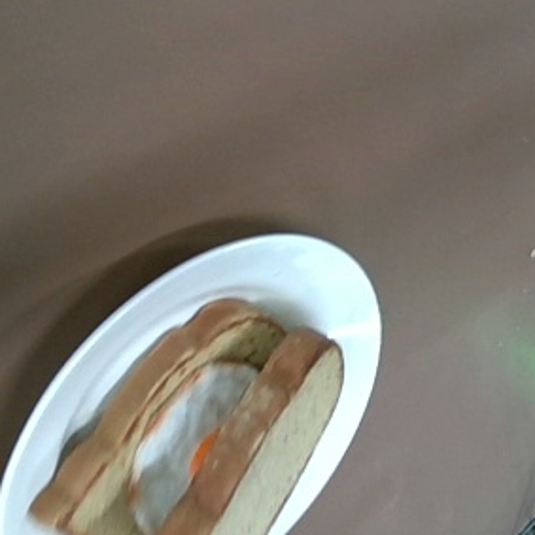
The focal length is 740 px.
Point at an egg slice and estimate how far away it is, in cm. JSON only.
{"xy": [174, 447], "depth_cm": 33.7}
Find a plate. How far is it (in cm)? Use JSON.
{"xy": [305, 280], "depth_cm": 36.9}
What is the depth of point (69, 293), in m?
0.300
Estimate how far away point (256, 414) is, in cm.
31.4
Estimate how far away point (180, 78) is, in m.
0.293
